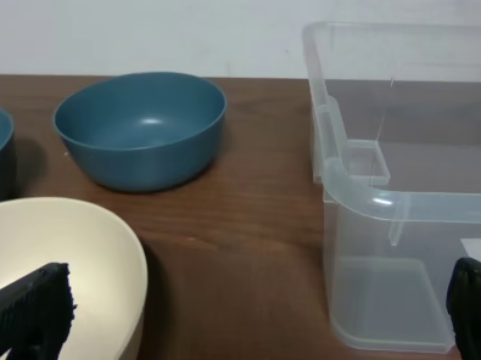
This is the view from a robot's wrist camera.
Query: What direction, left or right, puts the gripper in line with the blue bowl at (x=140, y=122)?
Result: Left.
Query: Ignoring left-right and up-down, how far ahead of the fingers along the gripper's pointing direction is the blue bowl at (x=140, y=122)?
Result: 36.0 cm.
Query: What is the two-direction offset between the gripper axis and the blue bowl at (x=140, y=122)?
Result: Left 13.3 cm and down 11.3 cm.
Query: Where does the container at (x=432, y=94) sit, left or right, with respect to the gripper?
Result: Right.
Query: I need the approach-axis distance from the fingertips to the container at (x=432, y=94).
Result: 31.7 cm.
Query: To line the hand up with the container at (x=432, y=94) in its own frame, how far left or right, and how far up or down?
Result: Right 18.7 cm and down 6.3 cm.
